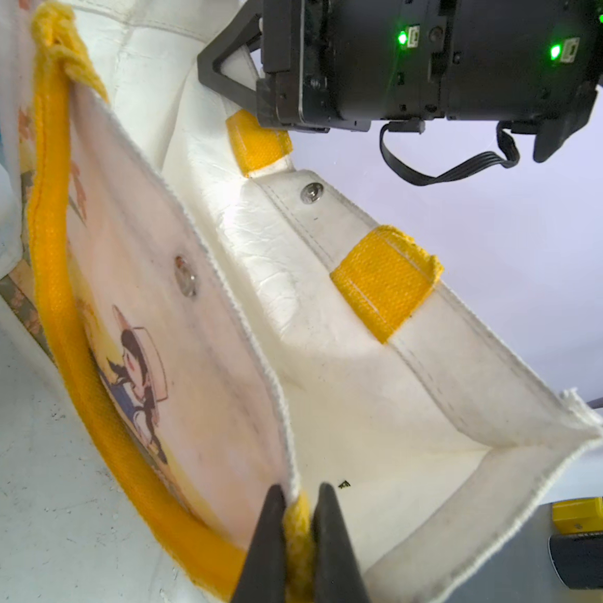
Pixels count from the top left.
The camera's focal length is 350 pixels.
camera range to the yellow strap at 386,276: 177 millimeters
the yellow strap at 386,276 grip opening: 45 millimeters
